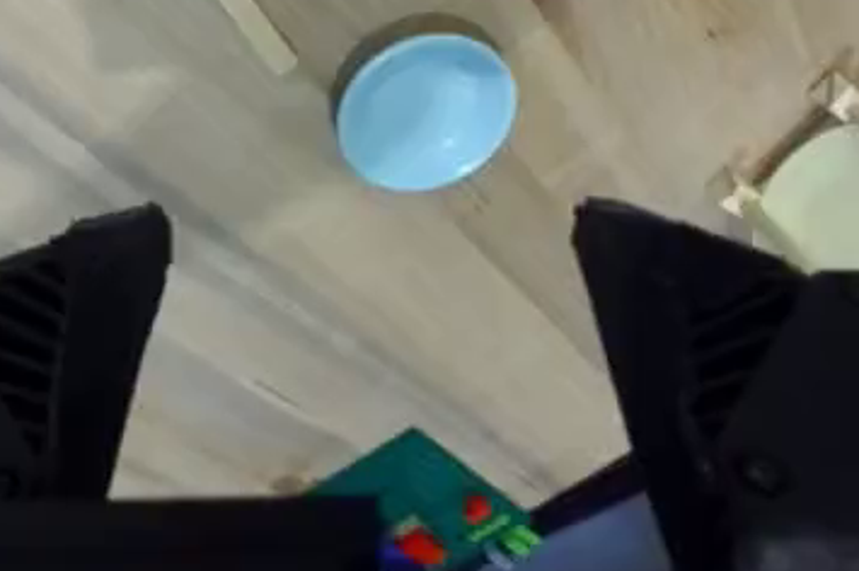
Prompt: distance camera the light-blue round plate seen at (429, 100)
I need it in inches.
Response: Approx. 14.8 in.

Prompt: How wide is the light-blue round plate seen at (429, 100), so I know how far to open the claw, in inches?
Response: Approx. 3.1 in.

